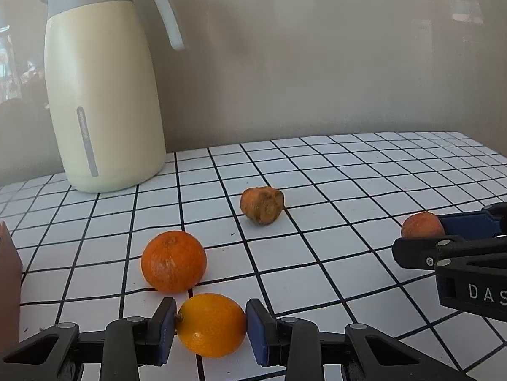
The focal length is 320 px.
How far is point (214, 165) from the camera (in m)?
0.389
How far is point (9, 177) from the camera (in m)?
0.453
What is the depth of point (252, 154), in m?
0.407
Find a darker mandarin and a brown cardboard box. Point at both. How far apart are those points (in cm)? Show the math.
Darker mandarin: at (173, 262), depth ~ 19.1 cm
Brown cardboard box: at (1, 276), depth ~ 17.9 cm
Difference across the image ~ 12.0 cm
Depth difference = 19.1 - 17.9 = 1.2 cm
Straight-line distance = sqrt(difference across the image**2 + depth difference**2) = sqrt(12.0**2 + 1.2**2) = 12.1 cm
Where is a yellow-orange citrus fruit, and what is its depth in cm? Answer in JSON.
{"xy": [212, 333], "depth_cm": 13.3}
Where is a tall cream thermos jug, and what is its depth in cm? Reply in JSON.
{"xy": [105, 99], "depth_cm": 29.5}
